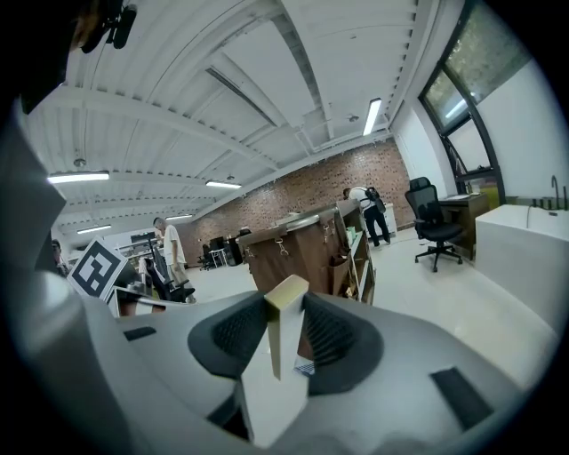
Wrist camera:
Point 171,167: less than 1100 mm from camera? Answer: No.
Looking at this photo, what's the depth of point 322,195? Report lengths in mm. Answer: 3590 mm.
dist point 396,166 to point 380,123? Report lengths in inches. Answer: 43.4 in.
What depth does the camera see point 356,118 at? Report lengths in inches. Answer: 75.6 in.
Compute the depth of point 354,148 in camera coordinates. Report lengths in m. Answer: 3.021 m.
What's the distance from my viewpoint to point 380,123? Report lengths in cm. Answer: 232.6 cm.
